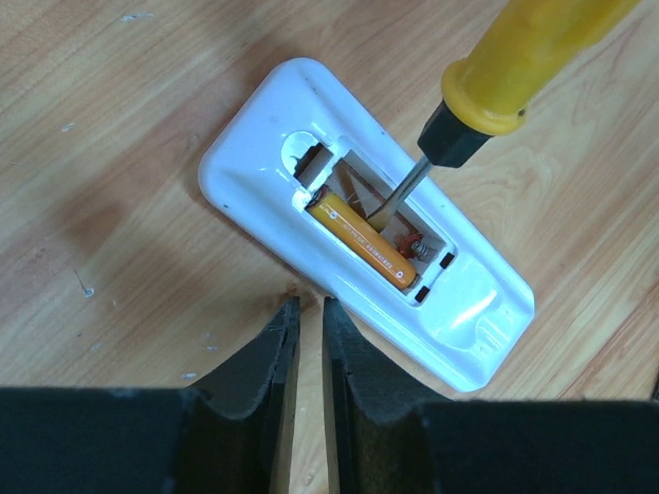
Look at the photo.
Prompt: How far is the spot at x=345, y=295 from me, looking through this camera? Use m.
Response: 0.143 m

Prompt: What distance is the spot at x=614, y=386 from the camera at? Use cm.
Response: 23.7 cm

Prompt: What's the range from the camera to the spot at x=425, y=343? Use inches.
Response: 6.1 in

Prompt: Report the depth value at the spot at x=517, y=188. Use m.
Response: 0.184 m

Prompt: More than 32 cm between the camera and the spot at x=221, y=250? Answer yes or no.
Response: no

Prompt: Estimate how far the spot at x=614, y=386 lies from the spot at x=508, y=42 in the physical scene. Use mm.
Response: 227 mm

